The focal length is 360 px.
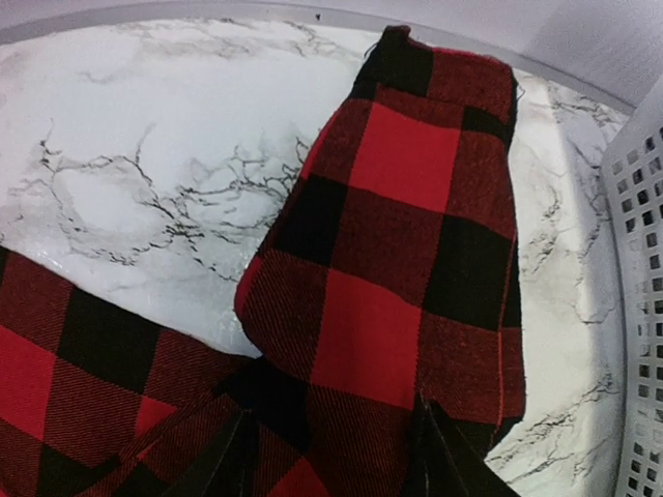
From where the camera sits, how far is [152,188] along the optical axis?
0.126 m

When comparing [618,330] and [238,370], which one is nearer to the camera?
[238,370]

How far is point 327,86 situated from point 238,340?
0.362 ft

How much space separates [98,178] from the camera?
0.123 metres

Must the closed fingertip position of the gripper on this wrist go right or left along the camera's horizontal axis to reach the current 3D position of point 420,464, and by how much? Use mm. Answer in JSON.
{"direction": "right", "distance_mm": 24}

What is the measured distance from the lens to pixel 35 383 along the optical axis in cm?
9.9

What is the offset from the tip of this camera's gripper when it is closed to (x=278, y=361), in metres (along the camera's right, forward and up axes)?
(-0.016, 0.017, 0.014)

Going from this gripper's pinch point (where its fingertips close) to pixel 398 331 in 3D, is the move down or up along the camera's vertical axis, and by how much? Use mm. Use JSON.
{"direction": "up", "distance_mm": 23}

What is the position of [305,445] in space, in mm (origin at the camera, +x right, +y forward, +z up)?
(-6, 105, -66)

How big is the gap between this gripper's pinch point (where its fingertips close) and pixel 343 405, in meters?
0.012

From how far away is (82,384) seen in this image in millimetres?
104

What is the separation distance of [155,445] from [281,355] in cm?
5.5

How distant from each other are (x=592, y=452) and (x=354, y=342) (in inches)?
6.11

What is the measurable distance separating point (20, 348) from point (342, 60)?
0.186m

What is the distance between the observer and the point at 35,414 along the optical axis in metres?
0.096

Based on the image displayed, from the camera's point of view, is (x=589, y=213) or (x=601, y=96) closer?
(x=589, y=213)

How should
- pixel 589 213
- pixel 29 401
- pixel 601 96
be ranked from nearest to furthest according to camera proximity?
pixel 29 401 → pixel 589 213 → pixel 601 96

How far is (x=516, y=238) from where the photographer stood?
141mm

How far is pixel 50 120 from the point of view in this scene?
124mm

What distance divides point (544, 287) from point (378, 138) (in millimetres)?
101

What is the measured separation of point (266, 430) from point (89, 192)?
0.370 ft

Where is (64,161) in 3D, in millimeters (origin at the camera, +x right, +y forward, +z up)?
(-110, 122, 36)

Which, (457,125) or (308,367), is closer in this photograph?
(308,367)

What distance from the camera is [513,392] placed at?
0.124 meters

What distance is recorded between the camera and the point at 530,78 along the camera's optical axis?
0.557 ft

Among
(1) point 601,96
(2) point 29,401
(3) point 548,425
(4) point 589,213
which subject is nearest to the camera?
(2) point 29,401

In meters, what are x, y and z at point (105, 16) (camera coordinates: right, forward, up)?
(-0.118, 0.140, 0.125)
